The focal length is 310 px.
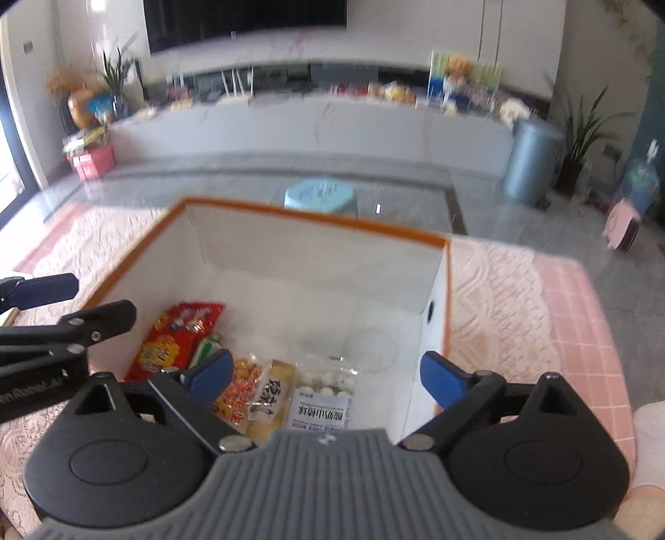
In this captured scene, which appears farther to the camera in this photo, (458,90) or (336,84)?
(336,84)

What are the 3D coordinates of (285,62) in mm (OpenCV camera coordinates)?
(-248, -1206, 1392)

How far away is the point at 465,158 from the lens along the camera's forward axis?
1.374 metres

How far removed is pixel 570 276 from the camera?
38.6 centimetres

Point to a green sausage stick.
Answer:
[204,348]

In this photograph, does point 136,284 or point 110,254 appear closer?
point 136,284

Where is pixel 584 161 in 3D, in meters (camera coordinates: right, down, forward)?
(1.425, -0.674, 1.213)

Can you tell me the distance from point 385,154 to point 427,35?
0.708m

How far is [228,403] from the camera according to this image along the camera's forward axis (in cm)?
25.6

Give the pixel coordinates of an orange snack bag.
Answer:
(236, 391)

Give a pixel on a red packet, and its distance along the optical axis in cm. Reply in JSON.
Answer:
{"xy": [177, 337], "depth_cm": 28.9}

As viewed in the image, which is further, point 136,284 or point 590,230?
point 590,230

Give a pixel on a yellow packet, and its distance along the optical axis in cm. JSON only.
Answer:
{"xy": [268, 398], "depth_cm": 26.8}

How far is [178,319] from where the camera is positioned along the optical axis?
309 mm

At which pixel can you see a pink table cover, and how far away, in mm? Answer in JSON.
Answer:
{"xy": [578, 316], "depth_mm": 333}

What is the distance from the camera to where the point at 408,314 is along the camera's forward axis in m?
0.341

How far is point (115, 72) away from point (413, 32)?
1864 millimetres

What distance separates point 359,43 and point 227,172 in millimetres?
974

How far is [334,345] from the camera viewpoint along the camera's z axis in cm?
31.7

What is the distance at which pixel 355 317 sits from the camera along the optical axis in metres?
0.339

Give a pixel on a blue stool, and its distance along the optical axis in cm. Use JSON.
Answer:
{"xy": [319, 195], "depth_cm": 99.8}

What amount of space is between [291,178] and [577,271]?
1240 mm

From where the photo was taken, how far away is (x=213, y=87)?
5.004 feet
